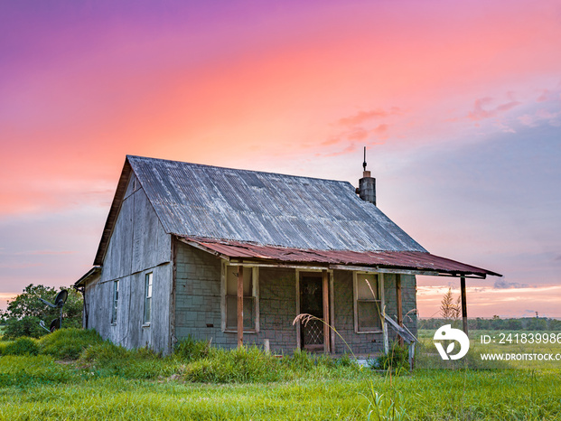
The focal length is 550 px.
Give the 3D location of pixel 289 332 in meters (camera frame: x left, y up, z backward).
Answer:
(-0.26, -3.47, -15.59)

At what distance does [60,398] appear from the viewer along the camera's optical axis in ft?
27.1

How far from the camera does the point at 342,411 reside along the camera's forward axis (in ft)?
24.5

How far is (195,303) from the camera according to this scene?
568 inches

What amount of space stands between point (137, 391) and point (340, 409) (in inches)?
141

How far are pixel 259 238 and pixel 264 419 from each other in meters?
9.21

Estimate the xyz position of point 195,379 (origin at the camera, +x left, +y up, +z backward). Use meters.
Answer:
(1.71, -3.41, -10.96)

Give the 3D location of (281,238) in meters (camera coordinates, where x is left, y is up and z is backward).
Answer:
(-0.03, -0.86, -16.52)

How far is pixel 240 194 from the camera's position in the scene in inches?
735

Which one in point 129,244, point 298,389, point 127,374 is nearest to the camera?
point 298,389

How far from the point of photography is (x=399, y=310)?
15.9 m

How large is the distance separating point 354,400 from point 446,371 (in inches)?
148

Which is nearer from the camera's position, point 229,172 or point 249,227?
point 249,227

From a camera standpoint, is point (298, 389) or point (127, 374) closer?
point (298, 389)

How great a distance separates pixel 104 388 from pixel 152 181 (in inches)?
341

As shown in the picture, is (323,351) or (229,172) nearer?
(323,351)

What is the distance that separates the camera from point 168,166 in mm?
18651

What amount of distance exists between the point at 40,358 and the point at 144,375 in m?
6.19

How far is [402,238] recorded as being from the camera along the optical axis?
800 inches

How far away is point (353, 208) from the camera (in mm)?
21324

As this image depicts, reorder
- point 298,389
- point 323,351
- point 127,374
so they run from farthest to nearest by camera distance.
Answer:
point 323,351 → point 127,374 → point 298,389

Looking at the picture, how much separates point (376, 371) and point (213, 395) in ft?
16.8

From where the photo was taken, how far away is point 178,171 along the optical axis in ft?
61.1
